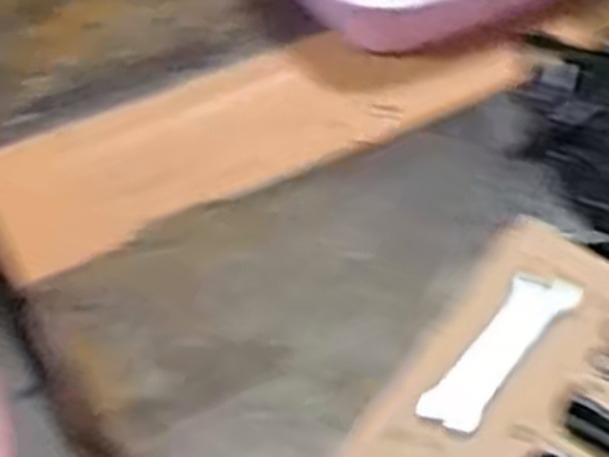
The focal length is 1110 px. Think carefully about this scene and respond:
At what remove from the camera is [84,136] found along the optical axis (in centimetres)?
71.3

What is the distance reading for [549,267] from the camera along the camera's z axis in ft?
1.961

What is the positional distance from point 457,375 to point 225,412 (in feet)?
0.382

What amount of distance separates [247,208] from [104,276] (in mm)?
92

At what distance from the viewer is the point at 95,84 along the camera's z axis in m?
0.738

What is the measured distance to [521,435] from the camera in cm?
53.4

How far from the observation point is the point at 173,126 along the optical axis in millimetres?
728

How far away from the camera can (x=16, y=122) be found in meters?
0.697

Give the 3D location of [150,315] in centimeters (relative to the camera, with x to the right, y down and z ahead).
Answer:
(-8.2, 4.6, 61.1)

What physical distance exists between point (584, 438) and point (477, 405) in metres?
0.053

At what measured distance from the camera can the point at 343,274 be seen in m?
0.630

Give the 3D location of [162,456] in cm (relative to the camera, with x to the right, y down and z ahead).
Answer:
(-6.7, 10.9, 54.9)

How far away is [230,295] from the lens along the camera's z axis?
2.030 ft

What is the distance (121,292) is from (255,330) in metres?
0.075

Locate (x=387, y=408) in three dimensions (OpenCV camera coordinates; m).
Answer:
(0.041, 0.087, 0.542)

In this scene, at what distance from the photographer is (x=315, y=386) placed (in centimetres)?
58.4
